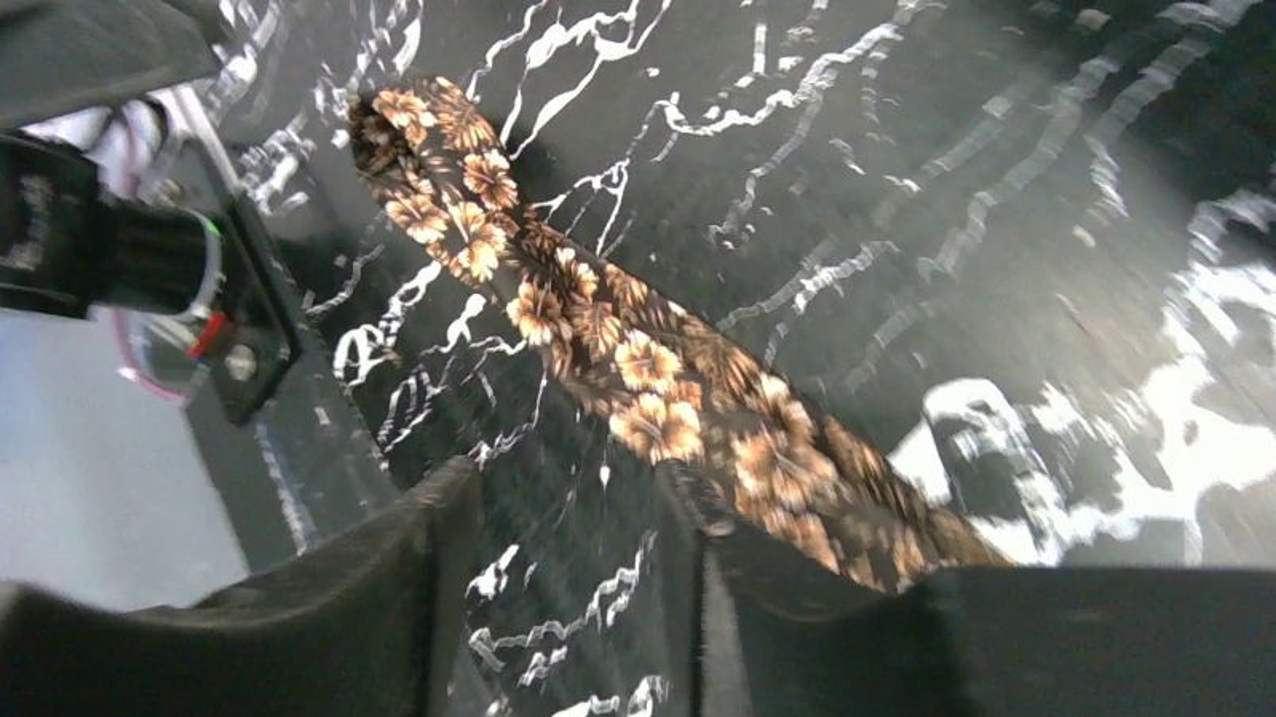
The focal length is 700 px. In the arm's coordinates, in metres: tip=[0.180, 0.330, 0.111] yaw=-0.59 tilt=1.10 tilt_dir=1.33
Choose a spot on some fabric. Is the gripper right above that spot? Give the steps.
Fabric: pixel (695, 408)
Where the gripper would land: (720, 470)
Offset right in the image ≈ -0.009 m
Offset up in the image ≈ 0.021 m
Image right, in the arm's axes = (cos(yaw), sin(yaw)) = (cos(-0.59), sin(-0.59)) = (0.831, -0.556)
Image up, in the arm's axes = (-sin(yaw), cos(yaw)) = (0.556, 0.831)
Move = offset right × image right + offset up × image up = -0.009 × (0.831, -0.556) + 0.021 × (0.556, 0.831) = (0.004, 0.022) m
Target = tip + move = (0.180, 0.330) + (0.004, 0.022) = (0.184, 0.352) m
Length of the move = √(0.004² + 0.022²) = 0.022 m
Lined up (within 0.02 m)? 0.022 ≥ 0.02, so no
